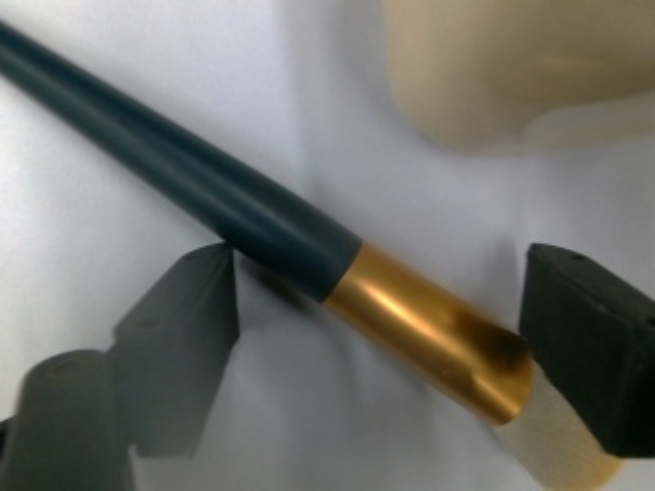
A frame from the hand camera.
(1) Is a small rightward camera yaw a good way to centre the gold ferrule?
Solution: yes
(2) To centre the gold ferrule in a zoomed-in view, which direction should the image itself be dragged, right or left?
Solution: left
